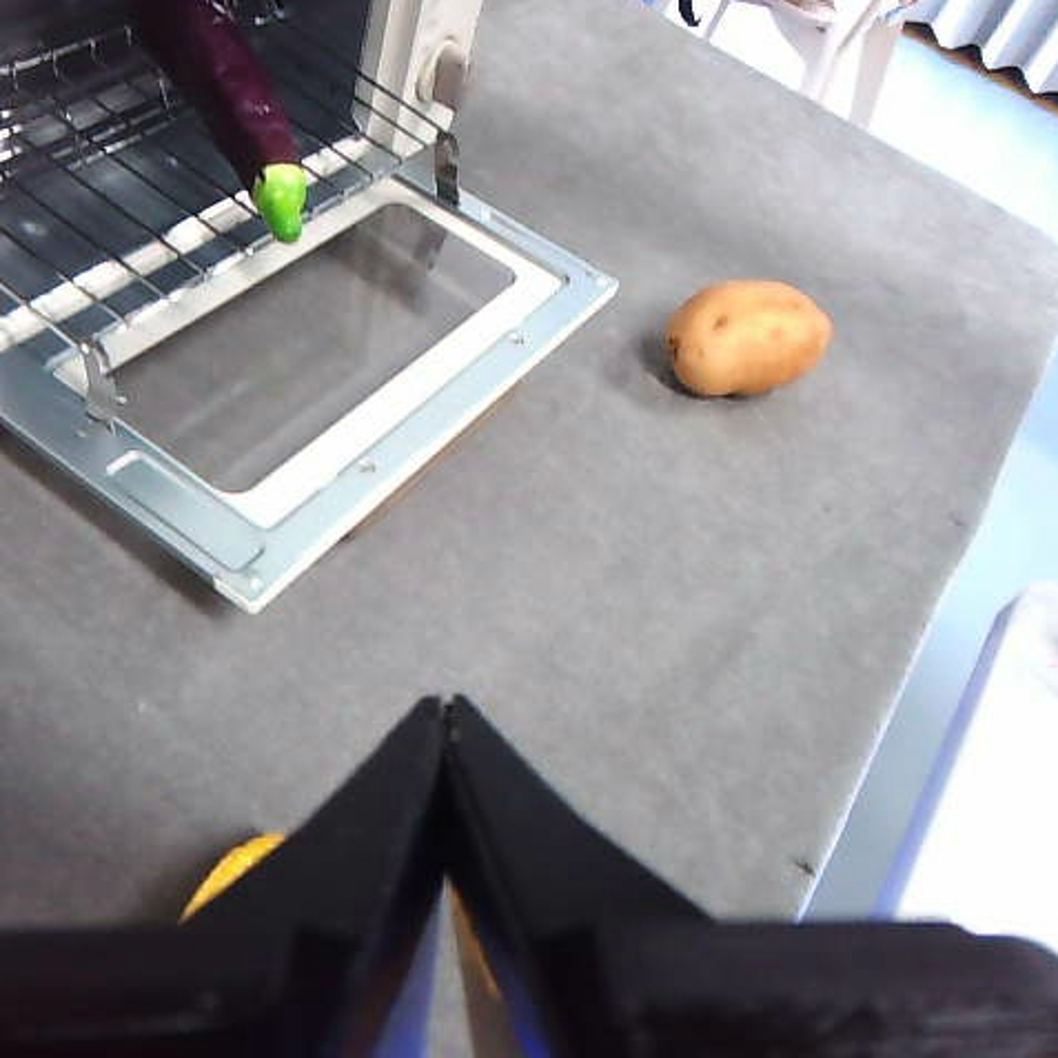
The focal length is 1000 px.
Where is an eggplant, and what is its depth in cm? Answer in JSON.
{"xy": [196, 38], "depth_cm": 44.4}
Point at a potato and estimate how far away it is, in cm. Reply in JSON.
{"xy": [744, 338], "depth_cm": 53.9}
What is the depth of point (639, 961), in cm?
5.4
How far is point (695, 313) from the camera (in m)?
0.55
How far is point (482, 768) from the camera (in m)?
0.11
